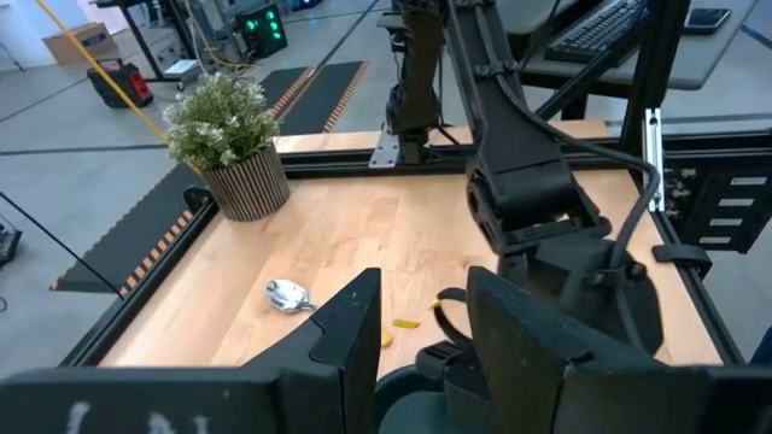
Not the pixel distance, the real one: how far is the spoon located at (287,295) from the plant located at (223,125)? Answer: 27.4 centimetres
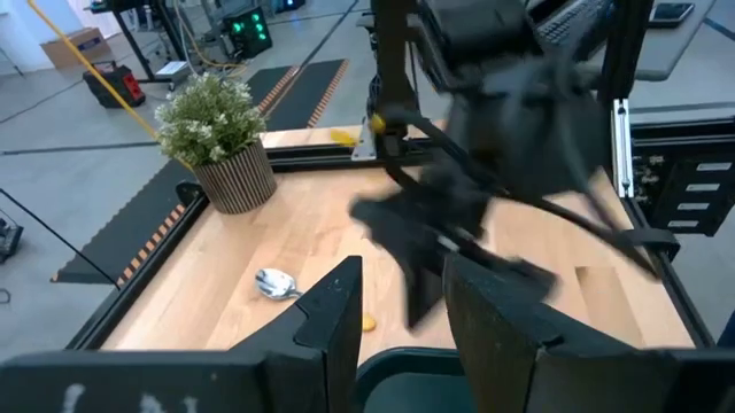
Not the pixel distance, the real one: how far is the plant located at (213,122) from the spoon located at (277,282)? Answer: 27.5 centimetres
